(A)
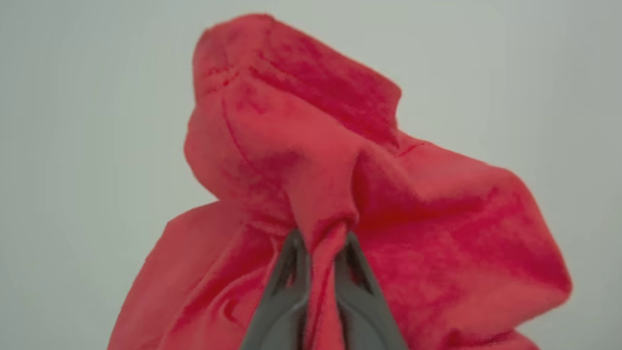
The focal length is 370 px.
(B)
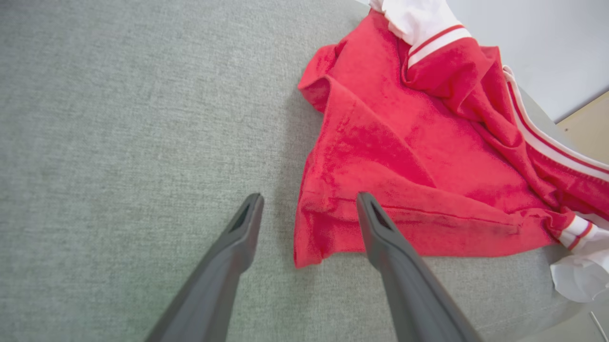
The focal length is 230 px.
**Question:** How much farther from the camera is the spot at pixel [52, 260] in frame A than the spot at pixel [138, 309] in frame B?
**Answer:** 42.4cm

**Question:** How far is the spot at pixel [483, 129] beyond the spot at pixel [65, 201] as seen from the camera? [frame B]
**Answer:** about 13.7cm

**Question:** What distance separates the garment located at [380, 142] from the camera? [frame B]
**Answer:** about 15.0cm

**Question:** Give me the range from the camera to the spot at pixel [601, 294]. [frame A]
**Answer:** about 57.7cm

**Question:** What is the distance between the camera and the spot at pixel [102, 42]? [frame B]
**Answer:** about 12.2cm

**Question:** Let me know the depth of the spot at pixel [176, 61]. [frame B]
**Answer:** about 13.4cm

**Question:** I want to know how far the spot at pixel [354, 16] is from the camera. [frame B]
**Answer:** about 25.4cm

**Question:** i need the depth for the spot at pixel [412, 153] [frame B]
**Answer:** about 15.9cm

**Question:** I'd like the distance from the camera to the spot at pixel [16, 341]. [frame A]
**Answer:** about 54.2cm

